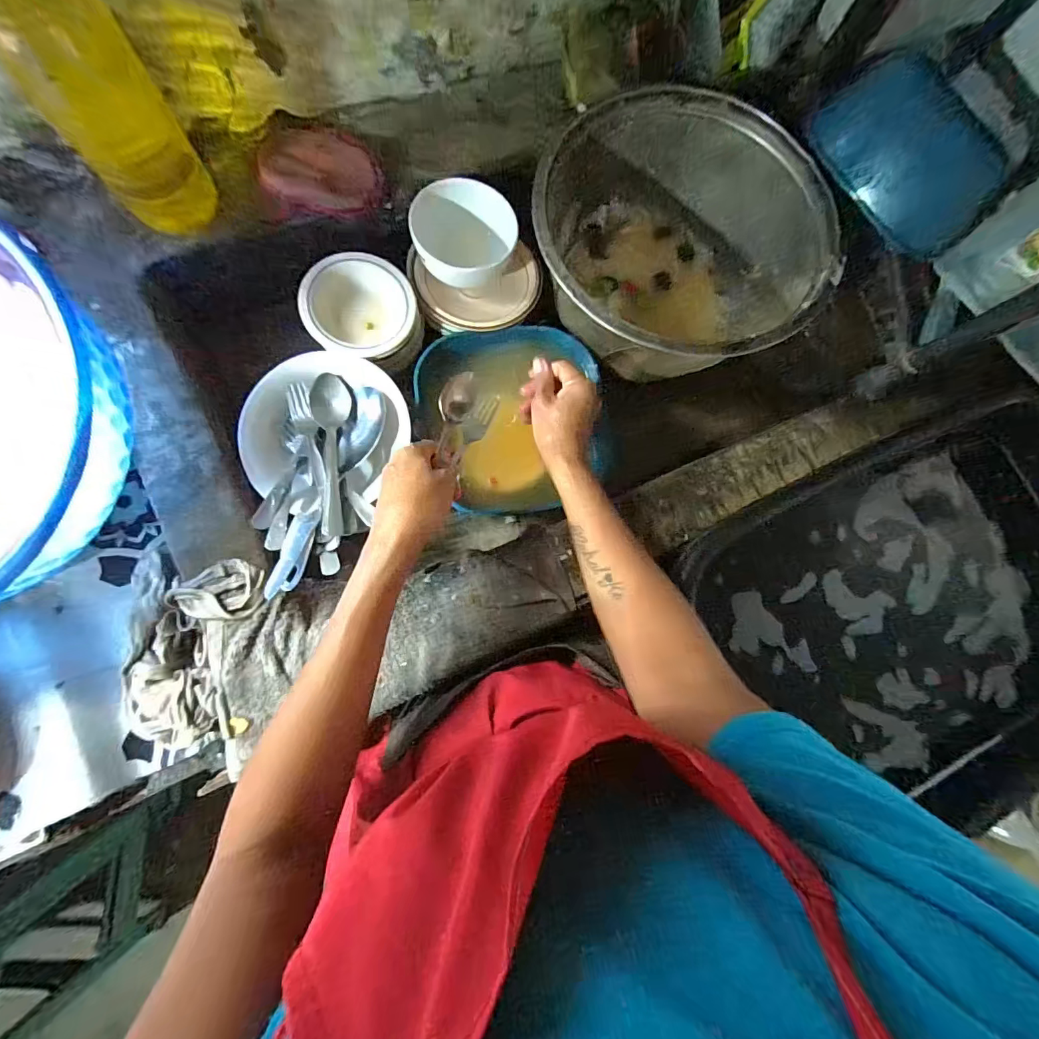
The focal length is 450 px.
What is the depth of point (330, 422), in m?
0.45
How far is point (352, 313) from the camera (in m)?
0.47
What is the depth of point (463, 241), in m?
0.47
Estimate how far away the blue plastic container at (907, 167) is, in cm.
45.0
